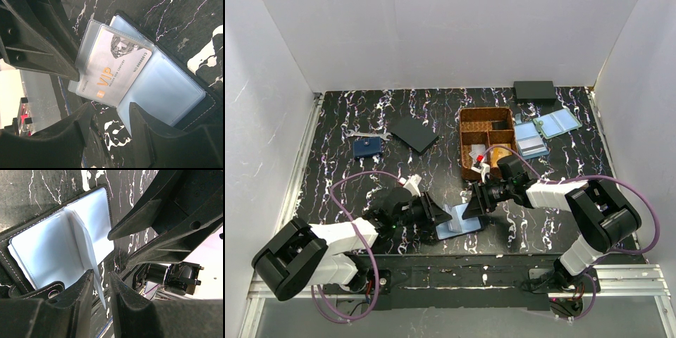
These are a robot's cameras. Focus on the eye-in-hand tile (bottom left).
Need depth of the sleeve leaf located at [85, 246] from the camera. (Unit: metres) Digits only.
0.170
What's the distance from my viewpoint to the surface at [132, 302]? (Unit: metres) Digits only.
0.073
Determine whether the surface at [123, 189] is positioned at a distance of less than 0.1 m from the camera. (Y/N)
N
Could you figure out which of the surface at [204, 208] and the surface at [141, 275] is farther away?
surface at [141, 275]
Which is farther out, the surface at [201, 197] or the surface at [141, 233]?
surface at [141, 233]
